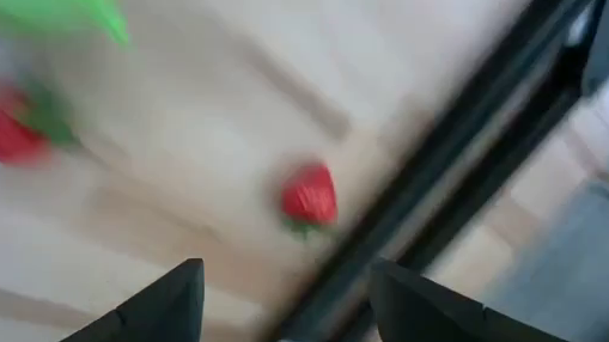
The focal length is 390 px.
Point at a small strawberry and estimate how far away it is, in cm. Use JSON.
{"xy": [310, 195], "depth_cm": 21.0}
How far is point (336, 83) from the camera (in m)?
0.209
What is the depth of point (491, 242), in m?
0.323
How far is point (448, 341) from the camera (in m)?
0.072
